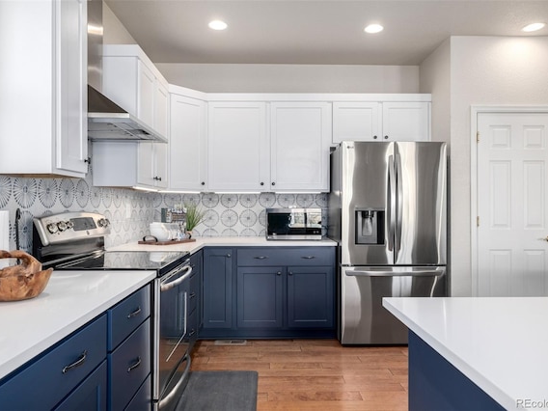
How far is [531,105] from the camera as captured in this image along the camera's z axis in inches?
131

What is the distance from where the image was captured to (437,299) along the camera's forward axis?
1.33 m

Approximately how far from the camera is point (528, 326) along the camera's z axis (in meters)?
1.01

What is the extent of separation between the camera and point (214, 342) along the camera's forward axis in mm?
3321

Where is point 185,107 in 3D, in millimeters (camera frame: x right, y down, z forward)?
(-846, -937, 3489)

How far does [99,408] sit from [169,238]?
2.04m

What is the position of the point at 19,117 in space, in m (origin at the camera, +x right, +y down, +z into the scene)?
(-1.08, -0.38, 1.54)

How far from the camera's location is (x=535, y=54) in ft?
11.0

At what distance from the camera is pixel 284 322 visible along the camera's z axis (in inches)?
132

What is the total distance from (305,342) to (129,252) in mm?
1782

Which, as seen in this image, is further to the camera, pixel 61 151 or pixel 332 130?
pixel 332 130

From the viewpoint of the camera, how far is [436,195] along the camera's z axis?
325cm

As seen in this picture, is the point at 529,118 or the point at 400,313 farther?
the point at 529,118

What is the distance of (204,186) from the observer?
11.8ft

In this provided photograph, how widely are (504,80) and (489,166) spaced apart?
795 millimetres

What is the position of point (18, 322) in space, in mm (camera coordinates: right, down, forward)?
(-712, 327, 1010)

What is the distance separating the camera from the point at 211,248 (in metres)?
3.32

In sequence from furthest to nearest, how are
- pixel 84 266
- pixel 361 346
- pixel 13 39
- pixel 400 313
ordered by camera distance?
pixel 361 346
pixel 84 266
pixel 13 39
pixel 400 313

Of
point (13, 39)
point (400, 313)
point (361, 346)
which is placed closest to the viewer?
point (400, 313)

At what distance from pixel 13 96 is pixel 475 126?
135 inches

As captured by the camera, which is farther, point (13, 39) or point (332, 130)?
point (332, 130)

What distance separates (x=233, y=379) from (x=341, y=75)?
3.16 meters

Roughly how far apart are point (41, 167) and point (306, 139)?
8.31ft
